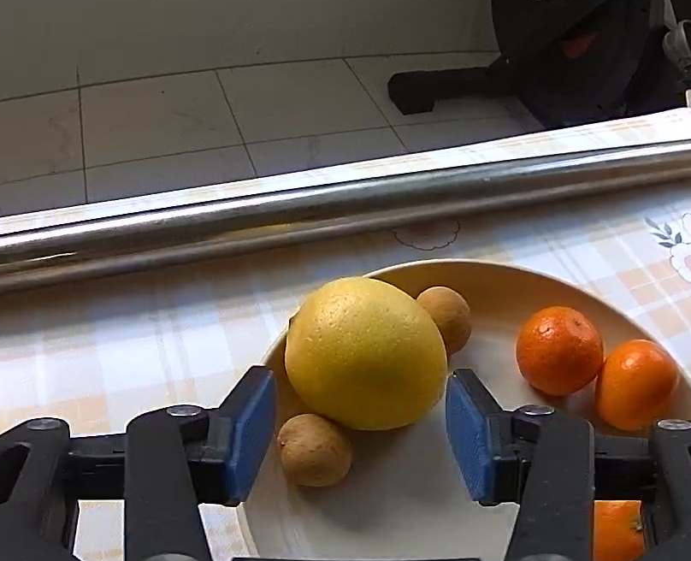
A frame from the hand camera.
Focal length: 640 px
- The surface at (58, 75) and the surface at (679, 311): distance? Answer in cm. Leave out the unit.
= 123.2
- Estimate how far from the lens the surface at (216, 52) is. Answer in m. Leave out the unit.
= 1.275
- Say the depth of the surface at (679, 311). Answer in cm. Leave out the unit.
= 31.5
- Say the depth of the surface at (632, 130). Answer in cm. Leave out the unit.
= 43.8
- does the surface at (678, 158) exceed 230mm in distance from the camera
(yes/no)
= Yes.
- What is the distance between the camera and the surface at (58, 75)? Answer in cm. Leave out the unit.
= 117.3
